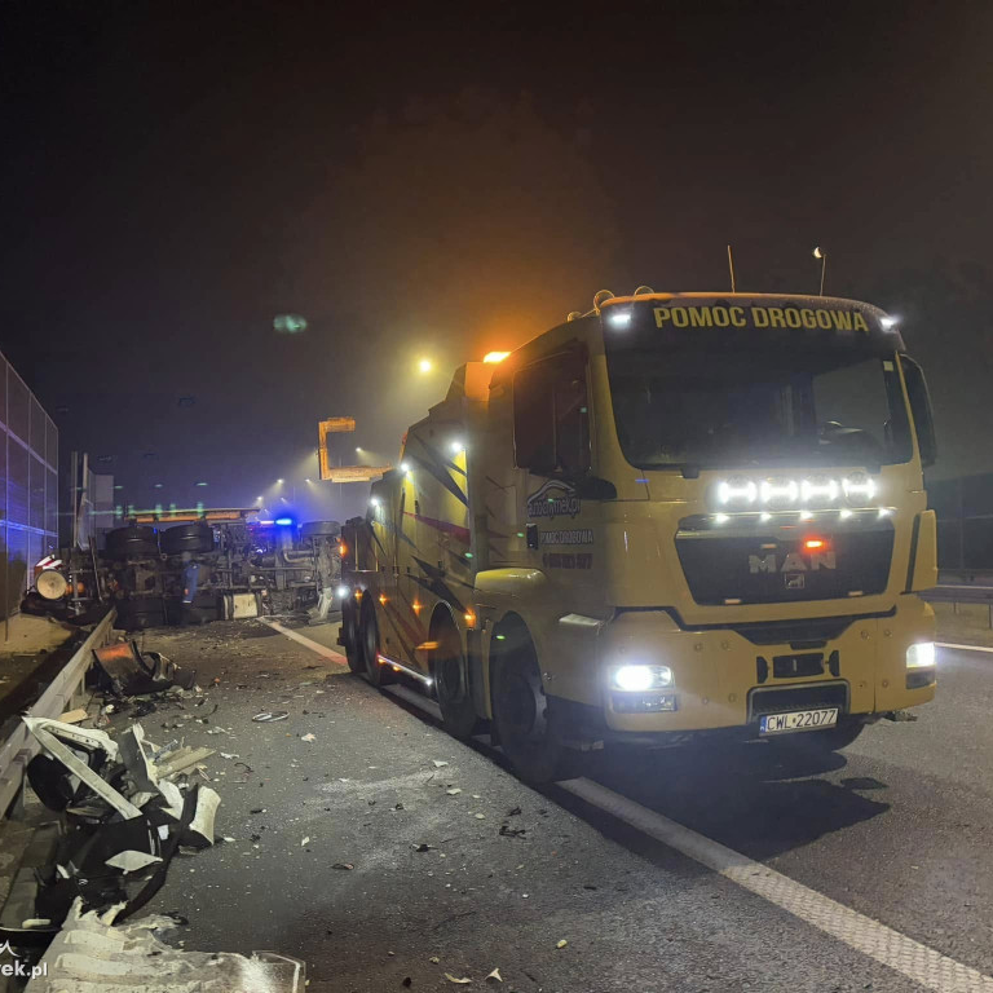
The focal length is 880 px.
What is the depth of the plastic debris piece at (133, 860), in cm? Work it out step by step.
Endpoints: (107, 866), (159, 856)
Real size ≈ 27.6 cm
Apparent size = √((159 − 107)² + (866 − 856)²) = 53 px
Distance from the camera = focal length × real size ÷ apparent size = 880 × 27.6 ÷ 53 = 458.3 cm
